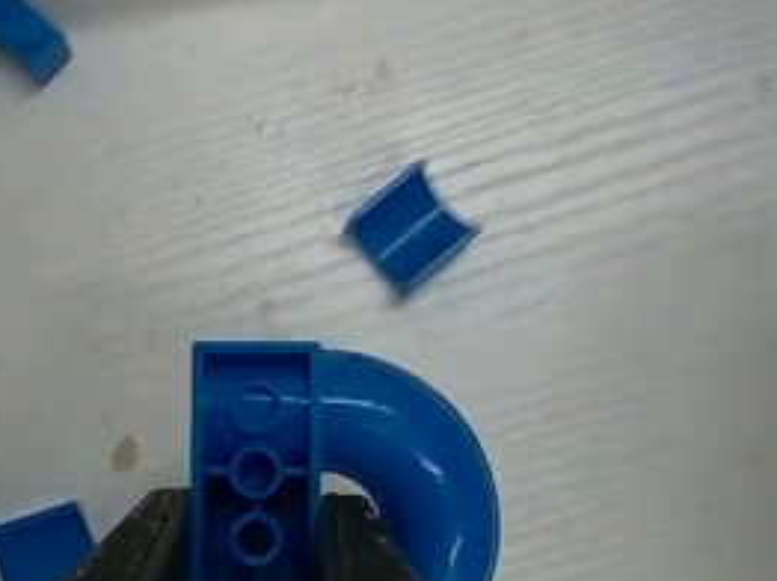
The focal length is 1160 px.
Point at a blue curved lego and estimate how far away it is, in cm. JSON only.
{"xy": [404, 226], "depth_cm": 19.4}
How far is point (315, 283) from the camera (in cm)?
19.6
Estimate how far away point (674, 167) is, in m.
0.203
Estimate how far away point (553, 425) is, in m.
0.197
